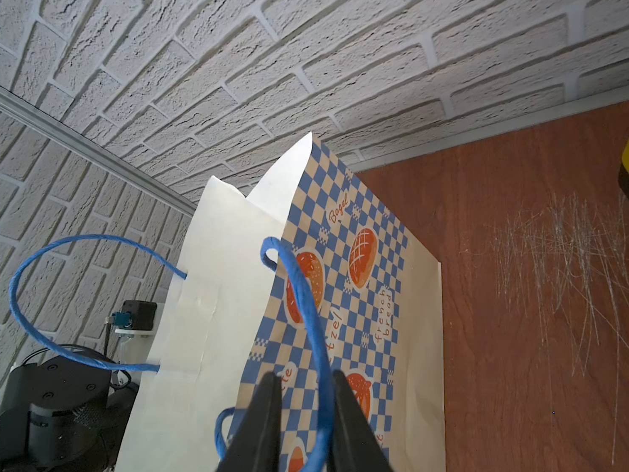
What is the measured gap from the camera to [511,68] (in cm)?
37.2

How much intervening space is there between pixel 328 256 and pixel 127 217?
78.2 centimetres

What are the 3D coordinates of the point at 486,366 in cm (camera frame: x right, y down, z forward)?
(18.9, 13.4, 32.3)

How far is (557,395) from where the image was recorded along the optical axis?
0.283 metres

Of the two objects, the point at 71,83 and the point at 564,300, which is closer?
the point at 564,300

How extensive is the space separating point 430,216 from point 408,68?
0.198 m

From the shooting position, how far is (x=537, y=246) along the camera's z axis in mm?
338

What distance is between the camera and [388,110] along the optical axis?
46.2 cm

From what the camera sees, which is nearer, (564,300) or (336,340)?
(336,340)

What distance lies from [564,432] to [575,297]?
0.119m

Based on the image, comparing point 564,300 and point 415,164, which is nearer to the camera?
point 564,300

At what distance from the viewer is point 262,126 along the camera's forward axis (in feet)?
1.797

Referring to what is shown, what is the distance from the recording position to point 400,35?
362mm

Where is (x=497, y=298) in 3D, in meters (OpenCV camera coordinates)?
(0.213, 0.067, 0.340)

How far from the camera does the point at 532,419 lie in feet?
0.940

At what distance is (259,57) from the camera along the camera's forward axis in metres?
0.421

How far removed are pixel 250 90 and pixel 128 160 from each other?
0.488m

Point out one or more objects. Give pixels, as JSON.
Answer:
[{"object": "blue cord handle", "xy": [300, 285]}]
